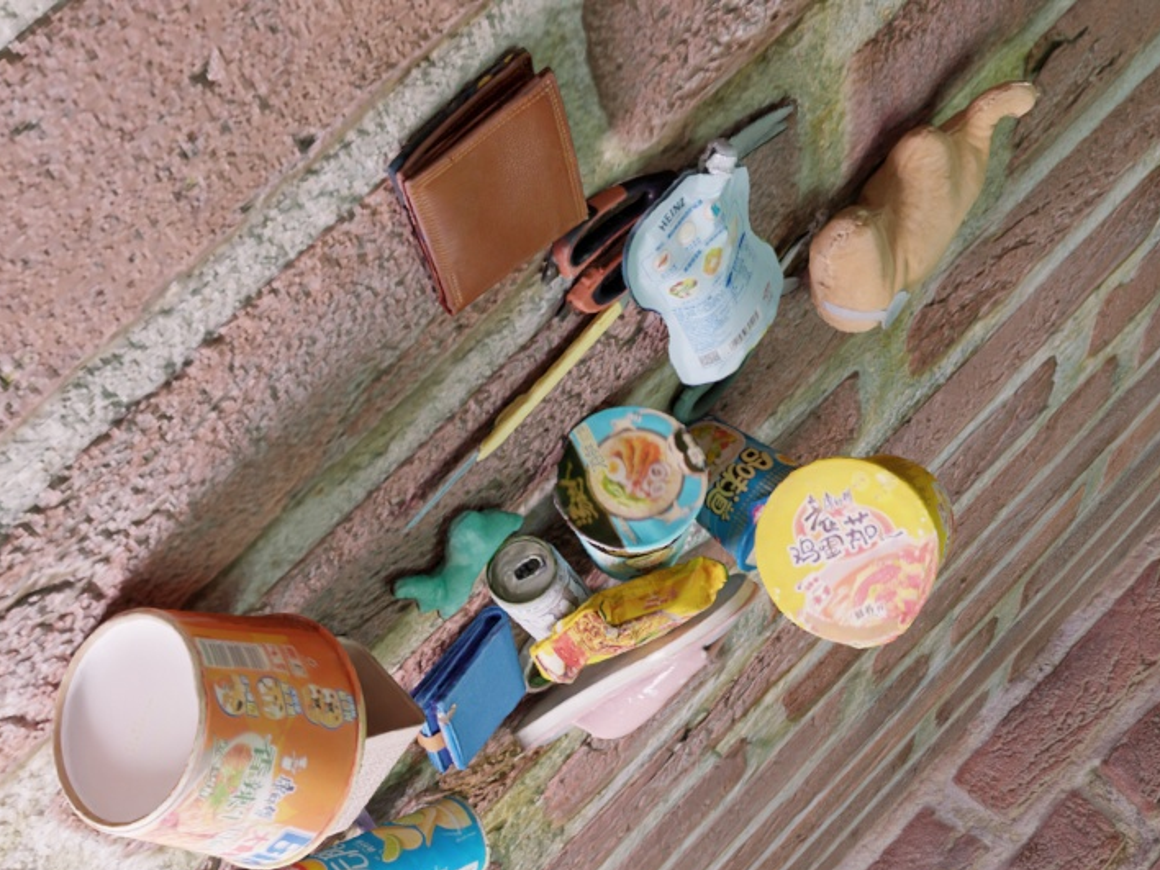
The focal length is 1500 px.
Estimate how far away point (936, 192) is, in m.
1.11
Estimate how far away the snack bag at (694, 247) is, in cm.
98.8
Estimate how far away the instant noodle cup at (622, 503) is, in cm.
110.5
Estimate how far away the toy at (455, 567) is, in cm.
103.8
